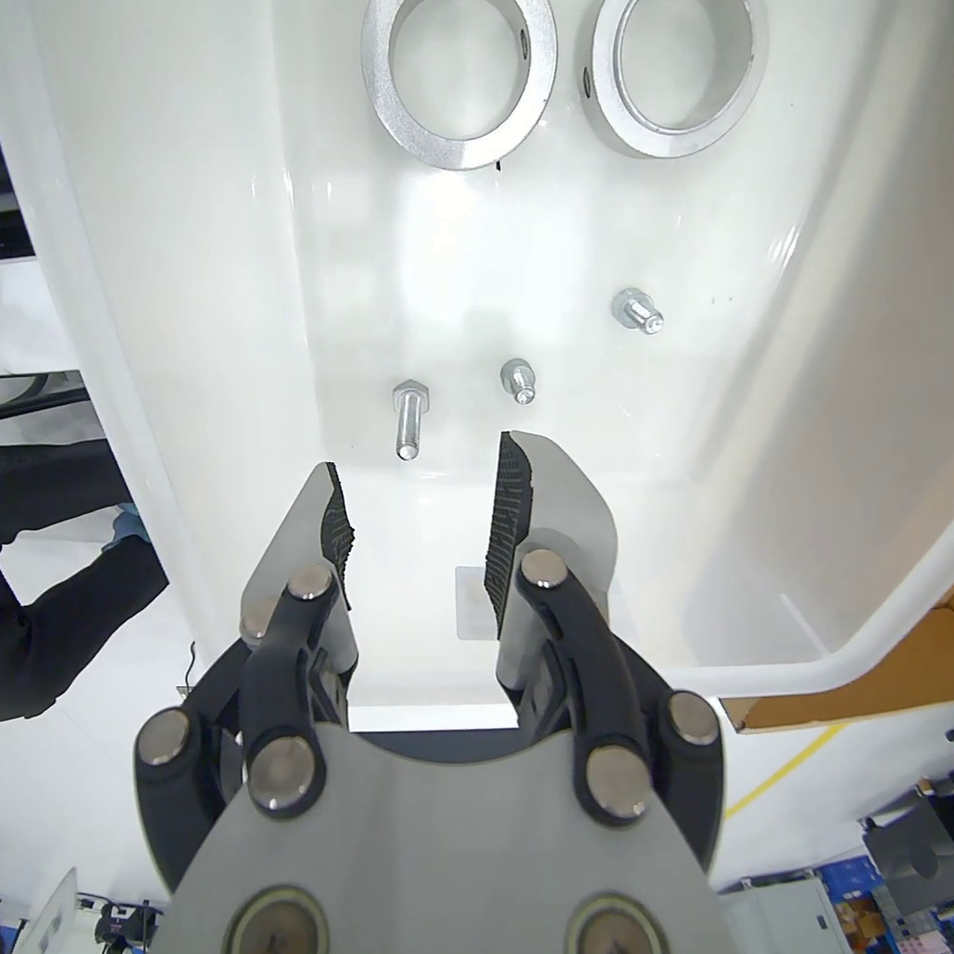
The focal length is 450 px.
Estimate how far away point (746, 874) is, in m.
4.045
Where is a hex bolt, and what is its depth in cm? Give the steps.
Location: (407, 422)
Edges: (410, 380), (410, 460)
Apparent size = 460 − 380 = 80 px
Physical size ≈ 3.1 cm
Distance = focal length × physical size / apparent size = 450 × 3.1 / 80 = 17.4 cm
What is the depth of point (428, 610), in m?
0.261
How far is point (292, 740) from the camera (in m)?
0.060
